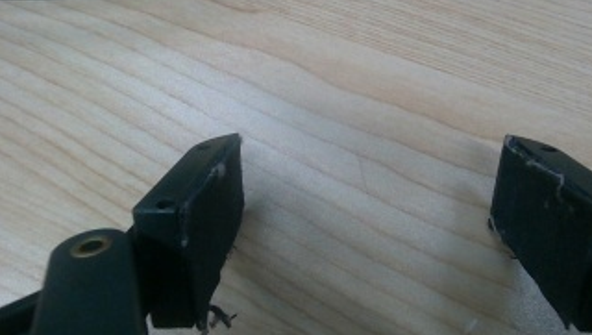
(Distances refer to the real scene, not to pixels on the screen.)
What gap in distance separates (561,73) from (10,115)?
17.8cm

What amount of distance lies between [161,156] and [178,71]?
0.105ft

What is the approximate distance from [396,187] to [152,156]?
7.2 cm

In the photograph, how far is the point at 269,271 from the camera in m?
0.105

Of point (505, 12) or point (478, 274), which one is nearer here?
point (478, 274)

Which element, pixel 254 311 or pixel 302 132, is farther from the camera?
pixel 302 132

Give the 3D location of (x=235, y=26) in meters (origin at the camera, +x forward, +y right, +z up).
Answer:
(0.143, -0.021, 0.050)

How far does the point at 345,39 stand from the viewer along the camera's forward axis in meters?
0.137

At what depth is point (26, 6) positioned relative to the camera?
154 millimetres

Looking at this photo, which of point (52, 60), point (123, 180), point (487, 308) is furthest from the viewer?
point (52, 60)

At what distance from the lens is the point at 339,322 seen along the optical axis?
0.098 meters

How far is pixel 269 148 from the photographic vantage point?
0.394 feet

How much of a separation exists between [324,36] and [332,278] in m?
0.082

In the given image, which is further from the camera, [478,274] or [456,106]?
[456,106]

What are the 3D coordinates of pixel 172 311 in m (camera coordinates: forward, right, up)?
(0.070, -0.020, -0.024)

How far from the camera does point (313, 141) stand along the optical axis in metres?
0.120

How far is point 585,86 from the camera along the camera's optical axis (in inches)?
4.82

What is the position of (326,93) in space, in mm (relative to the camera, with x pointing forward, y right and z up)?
(128, 10, 24)

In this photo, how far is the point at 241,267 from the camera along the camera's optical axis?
0.106m

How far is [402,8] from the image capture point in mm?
142

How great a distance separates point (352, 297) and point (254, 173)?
0.142 ft

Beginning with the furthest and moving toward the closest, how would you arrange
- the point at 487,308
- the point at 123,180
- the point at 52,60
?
1. the point at 52,60
2. the point at 123,180
3. the point at 487,308

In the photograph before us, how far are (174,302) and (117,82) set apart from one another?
92 mm
